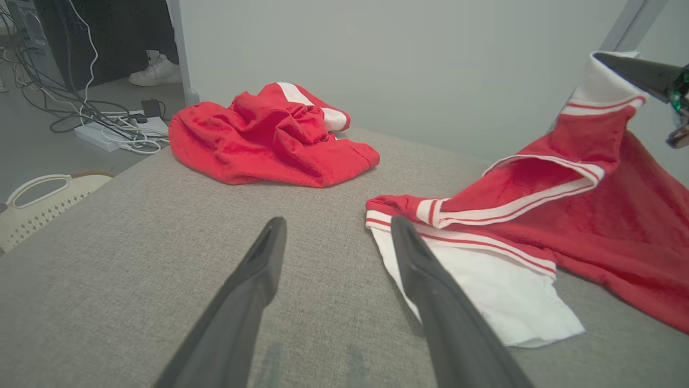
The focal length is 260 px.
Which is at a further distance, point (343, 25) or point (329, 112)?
point (343, 25)

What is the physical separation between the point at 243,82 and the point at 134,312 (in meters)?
0.69

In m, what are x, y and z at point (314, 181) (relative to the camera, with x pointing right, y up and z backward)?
(-0.031, 0.026, -0.269)

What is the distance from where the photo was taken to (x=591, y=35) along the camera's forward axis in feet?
1.63

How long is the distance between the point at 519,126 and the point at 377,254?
622 mm

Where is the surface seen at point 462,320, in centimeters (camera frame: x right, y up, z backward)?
(2.8, -2.7, -6.2)

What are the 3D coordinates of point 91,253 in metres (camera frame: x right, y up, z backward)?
(-0.183, -0.034, -0.184)

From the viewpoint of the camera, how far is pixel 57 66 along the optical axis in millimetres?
1088

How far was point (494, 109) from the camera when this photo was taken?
61.5 cm

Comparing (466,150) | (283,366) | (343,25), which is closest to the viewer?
(283,366)

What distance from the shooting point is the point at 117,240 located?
194 mm

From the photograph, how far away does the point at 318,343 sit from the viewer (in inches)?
6.16

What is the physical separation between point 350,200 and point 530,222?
0.554 feet

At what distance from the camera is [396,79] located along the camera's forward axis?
62.0 cm

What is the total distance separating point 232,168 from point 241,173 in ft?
0.04

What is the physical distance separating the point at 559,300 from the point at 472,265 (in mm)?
67

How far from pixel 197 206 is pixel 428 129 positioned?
1.963ft

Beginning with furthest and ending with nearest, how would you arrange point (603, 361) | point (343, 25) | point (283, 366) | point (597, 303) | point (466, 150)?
1. point (466, 150)
2. point (343, 25)
3. point (597, 303)
4. point (603, 361)
5. point (283, 366)

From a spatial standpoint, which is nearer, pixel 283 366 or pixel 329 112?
pixel 283 366

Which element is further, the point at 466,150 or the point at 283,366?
the point at 466,150

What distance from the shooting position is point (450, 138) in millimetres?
678

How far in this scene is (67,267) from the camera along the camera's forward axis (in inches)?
6.85

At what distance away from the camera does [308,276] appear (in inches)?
7.40
